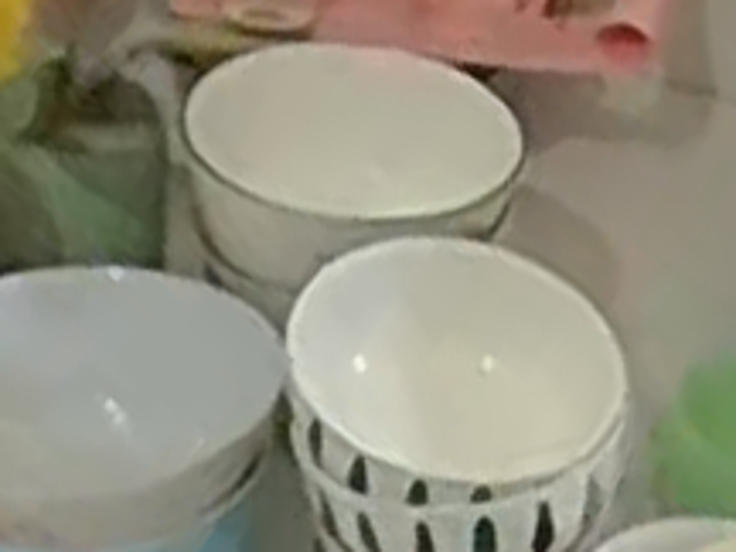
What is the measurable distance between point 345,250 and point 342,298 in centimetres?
5.5

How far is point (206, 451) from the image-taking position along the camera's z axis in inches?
33.00

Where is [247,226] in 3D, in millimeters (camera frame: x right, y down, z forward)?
(-45, -18, 868)

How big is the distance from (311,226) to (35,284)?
4.07 inches

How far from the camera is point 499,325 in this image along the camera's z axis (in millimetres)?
819

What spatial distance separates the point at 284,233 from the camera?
86.4 centimetres

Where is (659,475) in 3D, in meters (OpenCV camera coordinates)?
(0.107, 0.073, 0.843)

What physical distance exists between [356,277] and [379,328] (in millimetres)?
20

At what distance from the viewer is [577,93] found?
1.15m

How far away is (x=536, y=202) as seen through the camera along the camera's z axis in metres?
1.09

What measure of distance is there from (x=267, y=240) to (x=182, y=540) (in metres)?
0.13

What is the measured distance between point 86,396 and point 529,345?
0.530 ft

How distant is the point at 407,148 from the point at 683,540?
0.20 metres

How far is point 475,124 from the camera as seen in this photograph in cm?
91.4

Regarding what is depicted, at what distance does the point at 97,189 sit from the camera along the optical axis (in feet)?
2.98

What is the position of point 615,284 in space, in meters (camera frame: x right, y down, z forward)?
(0.113, 0.004, 1.053)

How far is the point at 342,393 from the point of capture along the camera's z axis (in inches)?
30.93

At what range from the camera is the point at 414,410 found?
0.79 metres
